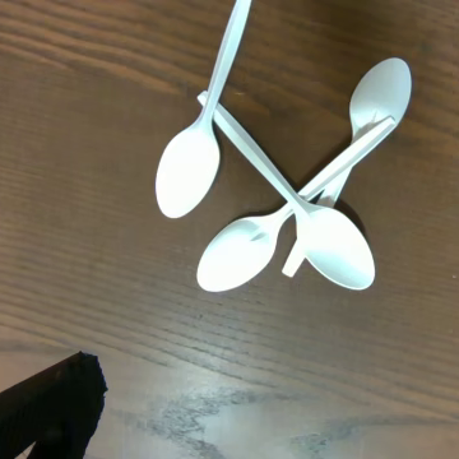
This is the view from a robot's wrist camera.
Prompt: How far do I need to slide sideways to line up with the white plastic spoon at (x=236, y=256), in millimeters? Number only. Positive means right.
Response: -36

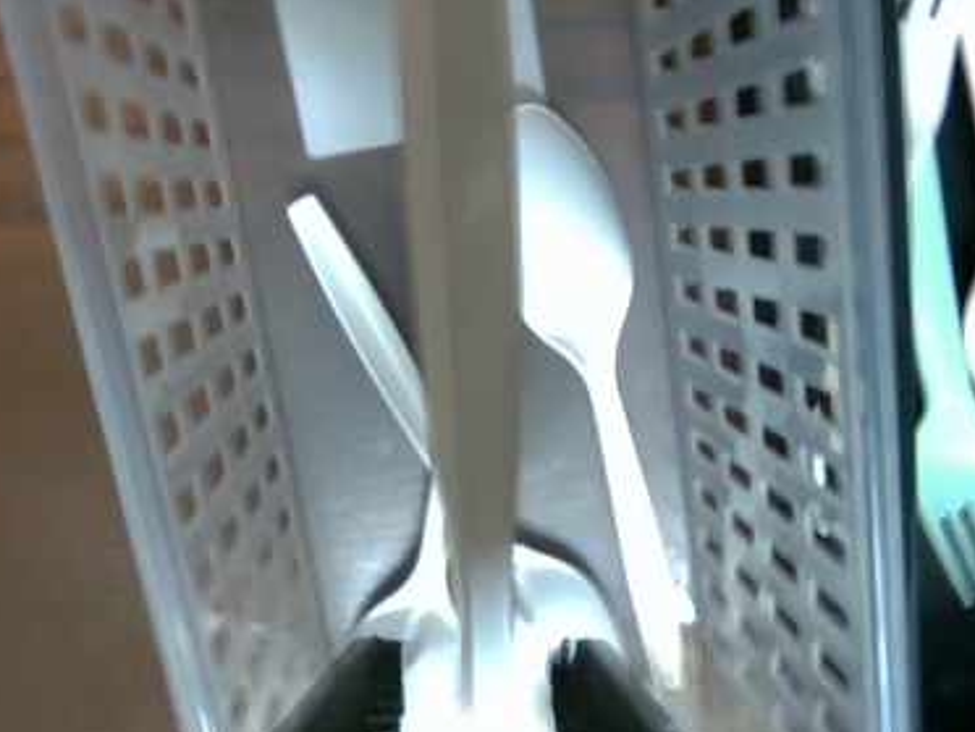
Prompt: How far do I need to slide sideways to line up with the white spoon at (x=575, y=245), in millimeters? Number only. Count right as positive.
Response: 27

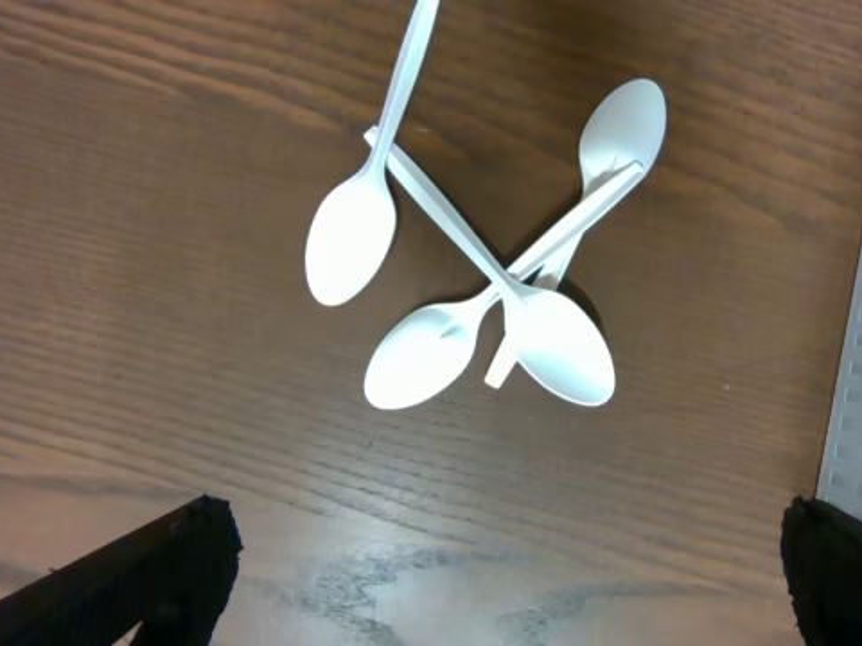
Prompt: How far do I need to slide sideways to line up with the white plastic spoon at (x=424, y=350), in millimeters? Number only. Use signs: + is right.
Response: -36

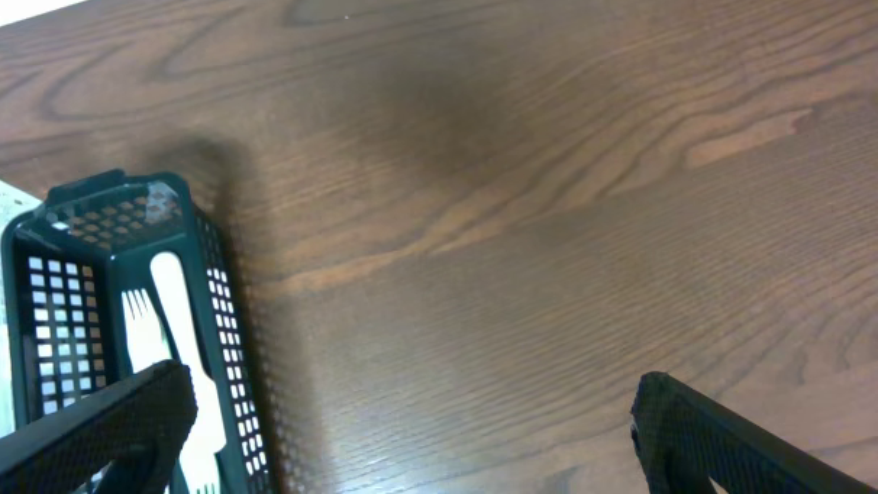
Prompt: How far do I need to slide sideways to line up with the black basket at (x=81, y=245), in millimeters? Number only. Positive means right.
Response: -252

